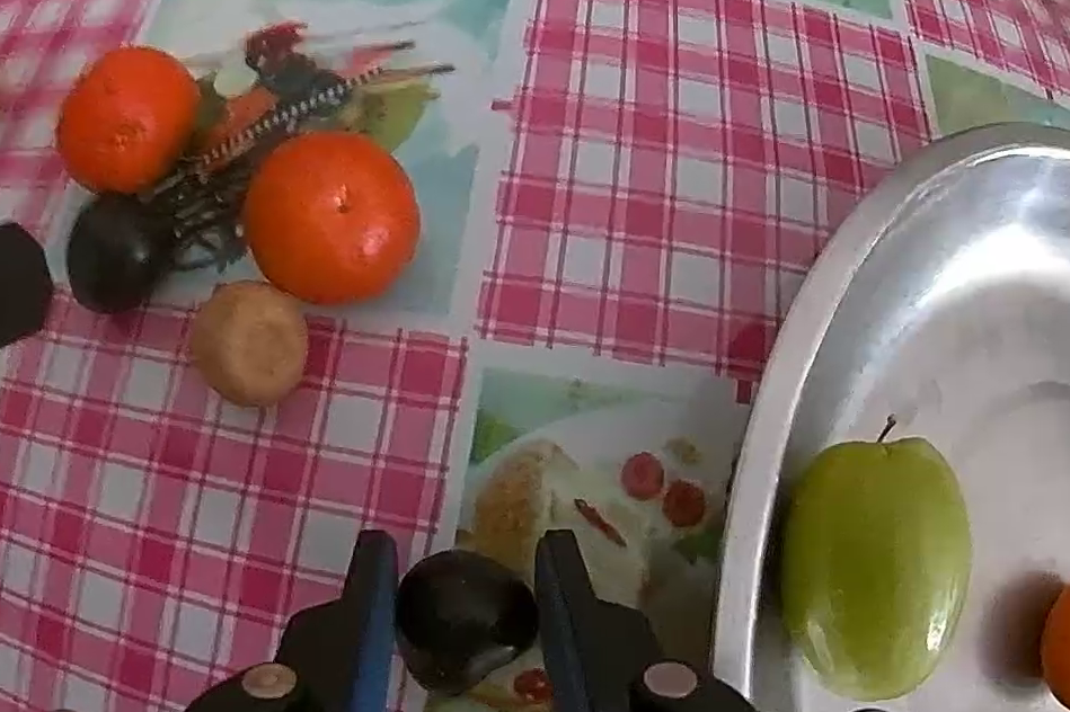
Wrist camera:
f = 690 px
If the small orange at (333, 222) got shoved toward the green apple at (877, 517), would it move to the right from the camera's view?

Yes.

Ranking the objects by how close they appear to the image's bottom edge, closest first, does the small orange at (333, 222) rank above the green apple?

No.

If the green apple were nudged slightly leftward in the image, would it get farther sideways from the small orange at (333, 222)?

No.

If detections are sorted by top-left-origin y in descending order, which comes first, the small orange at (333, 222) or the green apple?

The green apple.

